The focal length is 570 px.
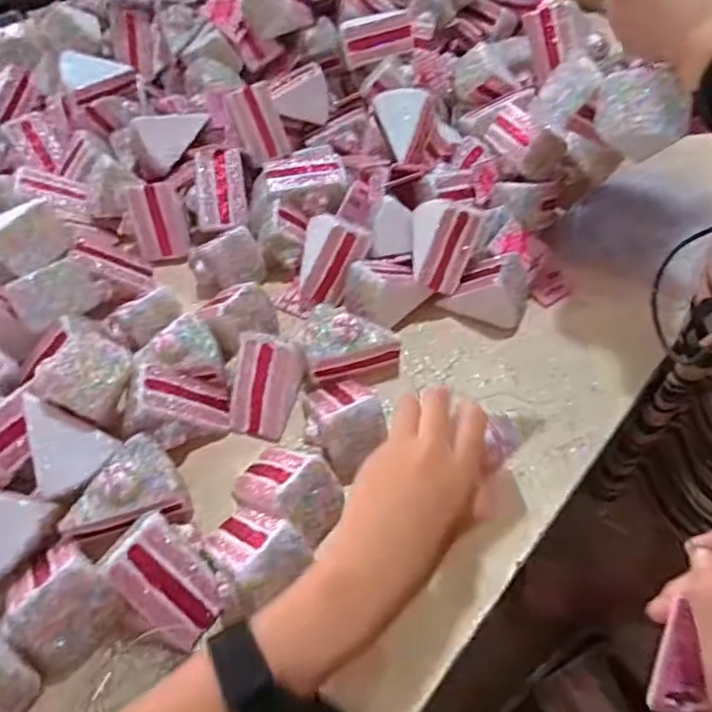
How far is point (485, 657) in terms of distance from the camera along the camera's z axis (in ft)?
3.63

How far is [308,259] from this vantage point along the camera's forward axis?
1.923 feet

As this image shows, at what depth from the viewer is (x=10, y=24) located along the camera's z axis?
99.4cm

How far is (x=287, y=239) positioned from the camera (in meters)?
0.60

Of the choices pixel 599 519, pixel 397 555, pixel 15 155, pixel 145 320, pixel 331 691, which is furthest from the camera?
pixel 599 519

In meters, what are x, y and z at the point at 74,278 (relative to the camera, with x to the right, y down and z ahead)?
(-0.265, -0.074, 0.550)

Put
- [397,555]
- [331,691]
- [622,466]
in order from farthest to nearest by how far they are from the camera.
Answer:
1. [622,466]
2. [331,691]
3. [397,555]

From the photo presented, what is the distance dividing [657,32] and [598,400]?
0.31 m

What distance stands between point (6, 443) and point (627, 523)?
3.511 feet

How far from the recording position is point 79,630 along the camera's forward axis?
416 mm

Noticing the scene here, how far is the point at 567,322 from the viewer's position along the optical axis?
0.59 m

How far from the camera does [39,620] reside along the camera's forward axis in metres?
0.40

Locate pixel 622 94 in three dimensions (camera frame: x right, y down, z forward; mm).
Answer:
(211, -207, 432)

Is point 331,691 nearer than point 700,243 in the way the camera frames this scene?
Yes

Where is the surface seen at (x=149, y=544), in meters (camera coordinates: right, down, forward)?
(-0.143, 0.130, 0.416)

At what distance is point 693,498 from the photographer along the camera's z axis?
615 millimetres

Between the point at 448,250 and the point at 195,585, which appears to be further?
the point at 448,250

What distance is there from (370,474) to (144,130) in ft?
1.68

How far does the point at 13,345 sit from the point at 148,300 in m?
0.12

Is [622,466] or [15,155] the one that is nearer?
[622,466]

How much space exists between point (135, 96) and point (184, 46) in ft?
0.32

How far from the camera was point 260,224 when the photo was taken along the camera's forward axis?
0.63 meters

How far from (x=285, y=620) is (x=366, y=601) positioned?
0.04 m
